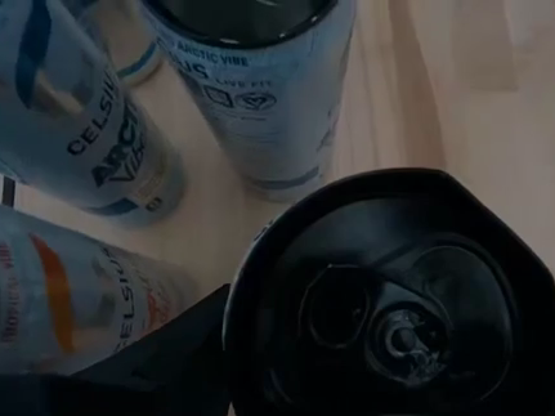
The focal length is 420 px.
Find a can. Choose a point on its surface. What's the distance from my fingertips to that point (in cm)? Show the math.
Where the fingertips would meet: at (367, 308), depth ≈ 11.0 cm
Can: at (23, 101), depth ≈ 11.0 cm
Forward = object depth − fingertip depth = 11.0 − 11.0 = 0.0 cm
Right of the fingertips ≈ -9.1 cm
Down from the fingertips ≈ -5.5 cm
Distance = √(forward² + right² + down²) = √(0.0² + (-9.1)² + (-5.5)²) = 10.6 cm
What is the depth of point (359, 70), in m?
0.312
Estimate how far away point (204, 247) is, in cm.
23.4
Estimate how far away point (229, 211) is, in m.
0.239
